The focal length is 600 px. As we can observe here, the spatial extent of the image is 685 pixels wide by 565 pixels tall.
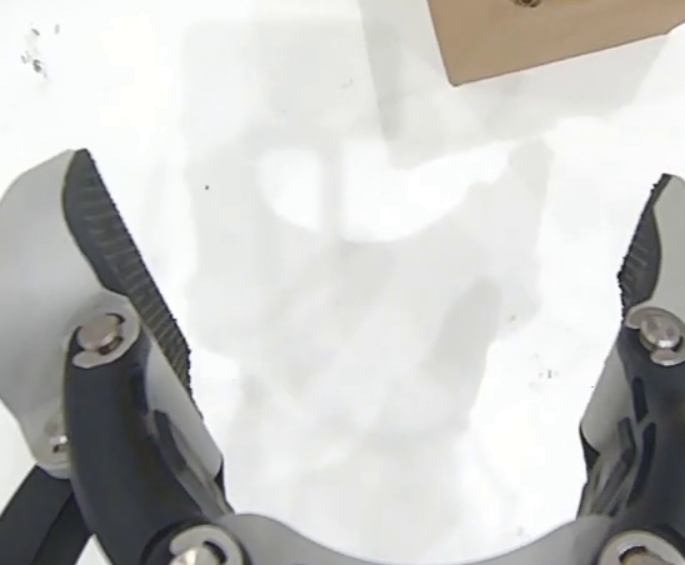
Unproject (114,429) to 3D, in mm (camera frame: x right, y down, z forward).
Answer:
(-26, 17, 75)

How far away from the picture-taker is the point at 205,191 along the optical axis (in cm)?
19.3

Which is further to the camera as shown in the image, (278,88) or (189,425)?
(278,88)

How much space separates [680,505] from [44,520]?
7.8cm

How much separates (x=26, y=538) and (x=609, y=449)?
0.077 metres

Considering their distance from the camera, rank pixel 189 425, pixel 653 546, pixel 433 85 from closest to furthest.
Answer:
pixel 653 546 → pixel 189 425 → pixel 433 85

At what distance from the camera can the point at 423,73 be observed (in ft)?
0.617

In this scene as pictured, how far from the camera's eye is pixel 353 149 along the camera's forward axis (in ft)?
0.627

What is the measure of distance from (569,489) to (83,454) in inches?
6.82

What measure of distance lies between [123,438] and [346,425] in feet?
0.433

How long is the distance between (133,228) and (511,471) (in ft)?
0.473

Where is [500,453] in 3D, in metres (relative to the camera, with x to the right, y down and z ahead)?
(0.052, 0.056, 0.202)

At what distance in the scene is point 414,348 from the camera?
0.650 ft

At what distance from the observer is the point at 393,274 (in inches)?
7.70

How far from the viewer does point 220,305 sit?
196mm

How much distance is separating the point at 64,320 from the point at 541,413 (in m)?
0.160

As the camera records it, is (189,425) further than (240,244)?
No

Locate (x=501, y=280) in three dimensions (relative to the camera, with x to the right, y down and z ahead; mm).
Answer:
(52, 0, 196)

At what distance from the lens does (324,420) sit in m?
0.201

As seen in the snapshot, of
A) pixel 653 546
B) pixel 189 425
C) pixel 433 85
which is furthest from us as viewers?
pixel 433 85

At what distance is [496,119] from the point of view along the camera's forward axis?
7.47 inches

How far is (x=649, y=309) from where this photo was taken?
0.087m

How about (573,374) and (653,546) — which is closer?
(653,546)
